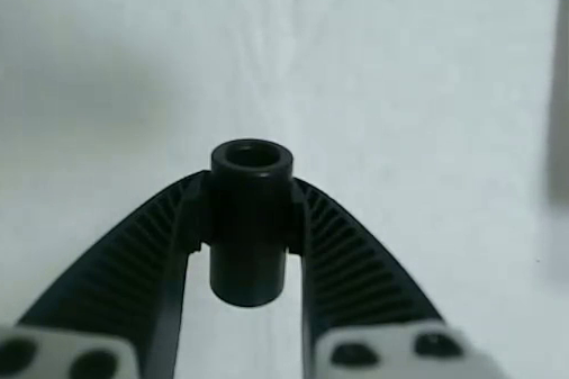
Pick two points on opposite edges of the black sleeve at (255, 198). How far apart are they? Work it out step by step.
True size ~ 4.4 cm
Endpoints: (255, 140), (255, 306)
Size in pixels = 306 - 140 = 166 px
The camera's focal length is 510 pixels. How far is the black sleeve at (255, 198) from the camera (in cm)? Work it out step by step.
Distance from the camera = focal length * true size / size in pixels = 510 * 4.4 / 166 = 13.5 cm
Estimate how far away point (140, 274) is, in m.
0.095
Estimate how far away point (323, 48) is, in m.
0.176
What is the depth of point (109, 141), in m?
0.177
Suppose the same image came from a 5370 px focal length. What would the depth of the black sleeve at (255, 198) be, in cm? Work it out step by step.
Distance from the camera = focal length * true size / size in pixels = 5370 * 4.4 / 166 = 142.3 cm
